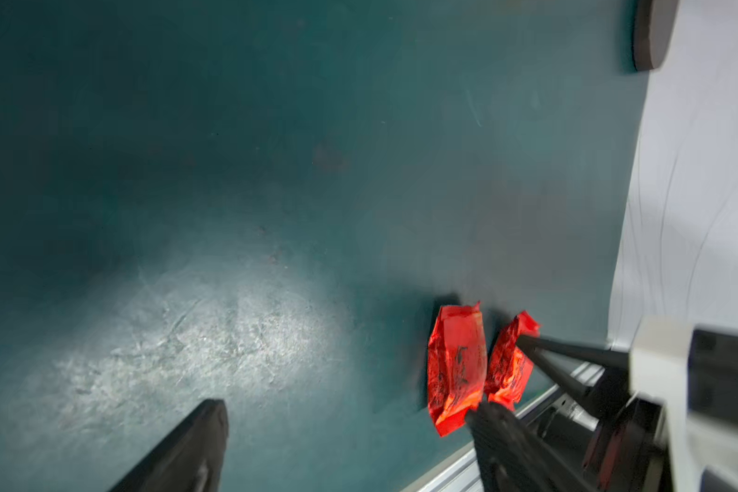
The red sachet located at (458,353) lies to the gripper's right.
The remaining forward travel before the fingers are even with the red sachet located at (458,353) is 127 mm.
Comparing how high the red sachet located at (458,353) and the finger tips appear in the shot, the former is higher.
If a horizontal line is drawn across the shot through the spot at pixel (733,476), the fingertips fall above it.
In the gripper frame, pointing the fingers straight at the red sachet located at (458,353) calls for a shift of 86 mm to the right and 102 mm down.
